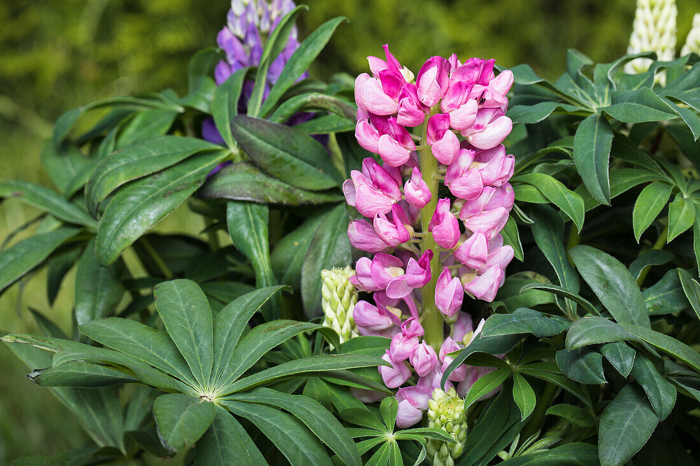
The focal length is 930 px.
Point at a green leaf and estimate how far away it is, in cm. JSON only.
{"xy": [306, 368], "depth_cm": 41.6}
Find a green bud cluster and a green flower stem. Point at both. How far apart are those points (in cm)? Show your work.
Green bud cluster: pixel (338, 301), depth ≈ 46.7 cm
Green flower stem: pixel (429, 242), depth ≈ 44.0 cm
Offset in the image plane ≈ 5.3 cm
Depth offset = 46.7 - 44.0 = 2.7 cm
Straight-line distance = √(offset in the image plane² + depth offset²) = √(5.3² + 2.7²) = 5.9 cm
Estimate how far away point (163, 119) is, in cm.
59.3
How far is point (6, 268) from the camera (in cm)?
53.6
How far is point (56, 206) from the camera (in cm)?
59.2
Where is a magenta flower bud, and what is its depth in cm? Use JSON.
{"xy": [445, 225], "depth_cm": 42.0}
